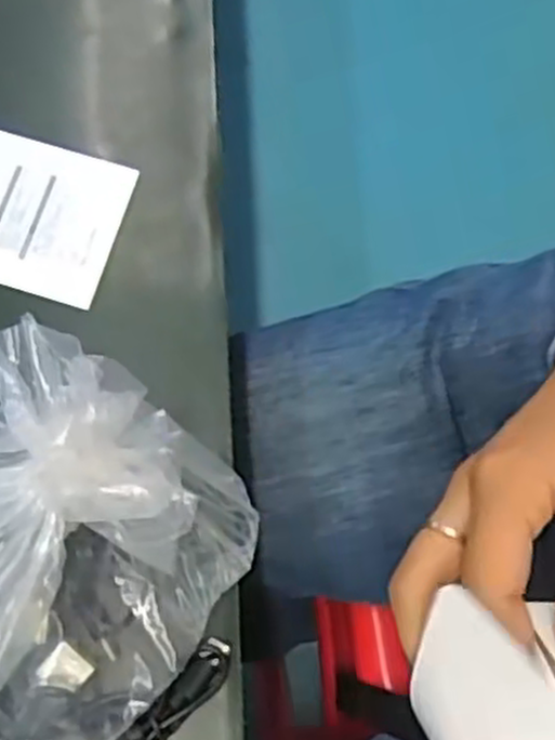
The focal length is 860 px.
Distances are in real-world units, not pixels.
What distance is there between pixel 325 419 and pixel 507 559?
0.19m

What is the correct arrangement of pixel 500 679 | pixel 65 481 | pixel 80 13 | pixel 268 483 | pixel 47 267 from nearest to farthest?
pixel 65 481
pixel 500 679
pixel 47 267
pixel 80 13
pixel 268 483

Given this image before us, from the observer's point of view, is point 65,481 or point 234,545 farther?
point 234,545

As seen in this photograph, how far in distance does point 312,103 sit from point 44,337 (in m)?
1.85

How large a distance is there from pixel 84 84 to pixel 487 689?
9.67 inches

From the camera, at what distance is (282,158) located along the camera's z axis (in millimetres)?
2023

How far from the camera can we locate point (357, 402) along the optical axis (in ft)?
1.42

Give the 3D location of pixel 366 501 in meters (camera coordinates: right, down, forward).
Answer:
(0.045, 0.068, 0.439)

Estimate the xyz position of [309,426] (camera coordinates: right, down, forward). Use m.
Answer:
(0.016, 0.029, 0.433)

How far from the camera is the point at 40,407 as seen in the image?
0.681 feet

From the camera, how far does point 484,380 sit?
1.384 ft

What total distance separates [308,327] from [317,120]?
163.9 centimetres

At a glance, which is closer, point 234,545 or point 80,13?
point 234,545

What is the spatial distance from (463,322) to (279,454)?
11.3cm

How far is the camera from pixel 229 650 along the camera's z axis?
0.832ft

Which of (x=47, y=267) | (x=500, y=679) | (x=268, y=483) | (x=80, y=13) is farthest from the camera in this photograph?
(x=268, y=483)

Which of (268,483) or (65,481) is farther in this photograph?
(268,483)

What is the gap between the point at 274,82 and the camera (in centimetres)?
185.3

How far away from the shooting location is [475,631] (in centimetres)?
23.1

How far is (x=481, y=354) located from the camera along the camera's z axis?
429mm

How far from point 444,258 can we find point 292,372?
206.9 cm

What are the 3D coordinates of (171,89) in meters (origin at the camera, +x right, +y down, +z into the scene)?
(-0.039, -0.101, 0.320)

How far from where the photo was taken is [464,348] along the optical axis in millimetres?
436
